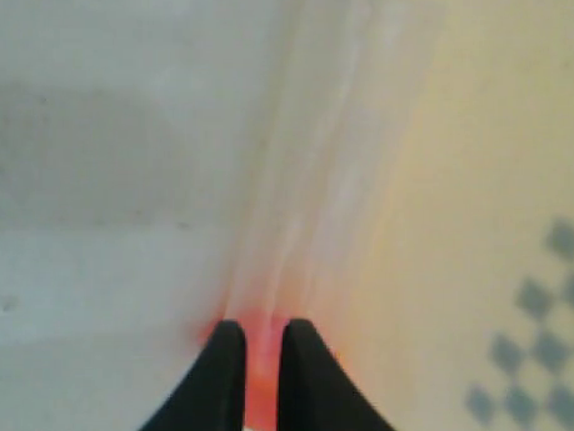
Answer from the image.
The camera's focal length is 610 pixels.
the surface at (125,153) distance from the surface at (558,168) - 8.1 cm
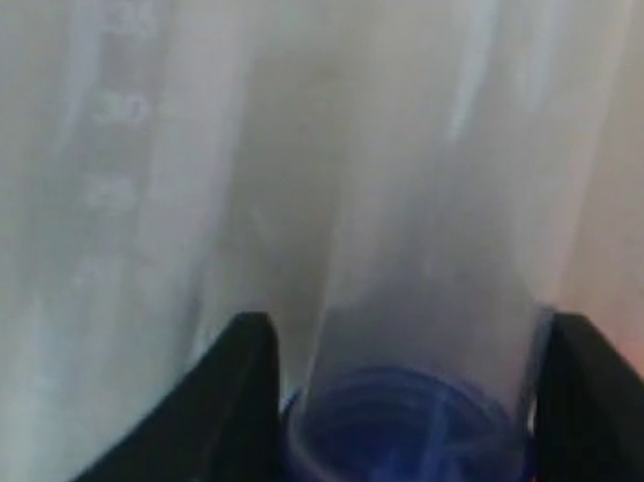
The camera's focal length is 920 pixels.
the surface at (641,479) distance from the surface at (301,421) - 4.3 cm
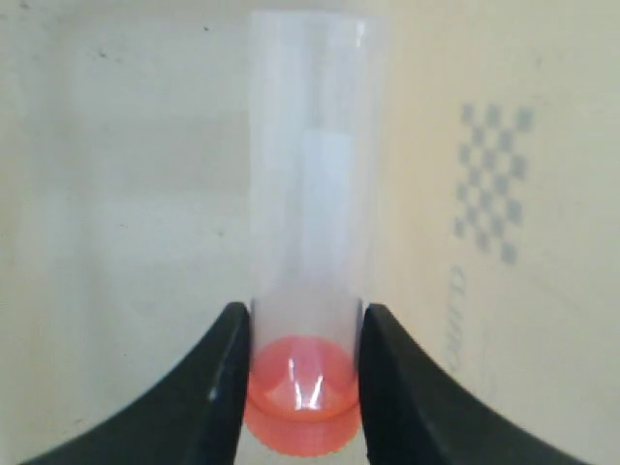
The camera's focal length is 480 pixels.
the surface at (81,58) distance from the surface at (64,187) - 5.1 cm
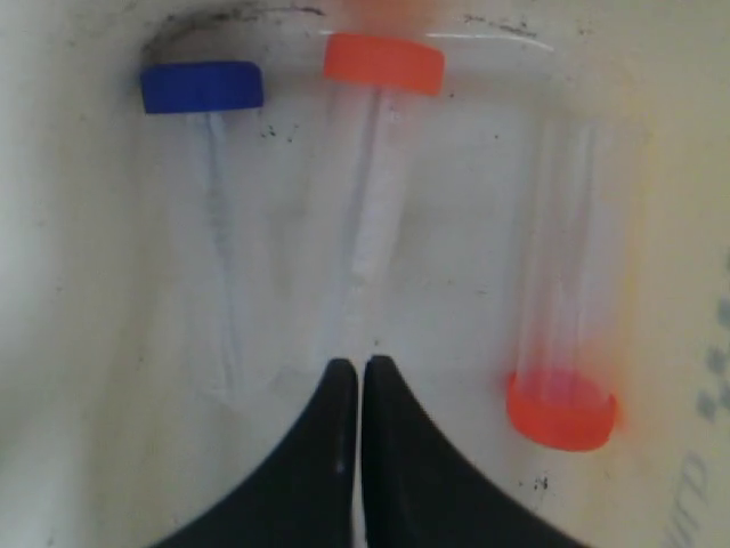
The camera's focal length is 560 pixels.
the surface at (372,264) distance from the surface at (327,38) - 7.4 cm
